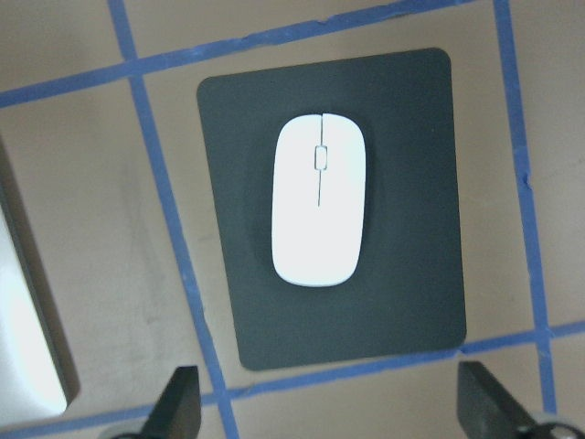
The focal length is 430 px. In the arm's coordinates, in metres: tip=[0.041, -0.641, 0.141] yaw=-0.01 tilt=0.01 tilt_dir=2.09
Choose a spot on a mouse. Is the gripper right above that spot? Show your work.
Mouse: at (320, 155)
Where the gripper would land: (313, 286)
Error right in the image ≈ 0.006 m
Error up in the image ≈ 0.086 m
Image right, in the arm's axes = (cos(yaw), sin(yaw)) = (cos(-0.01), sin(-0.01)) = (1.000, -0.010)
Image up, in the arm's axes = (-sin(yaw), cos(yaw)) = (0.010, 1.000)
Move = error right × image right + error up × image up = 0.006 × (1.000, -0.010) + 0.086 × (0.010, 1.000) = (0.007, 0.086) m
Target = tip + move = (0.041, -0.641) + (0.007, 0.086) = (0.048, -0.555) m
Length of the move = √(0.007² + 0.086²) = 0.086 m
Lined up (within 0.02 m)? 0.086 ≥ 0.02, so no
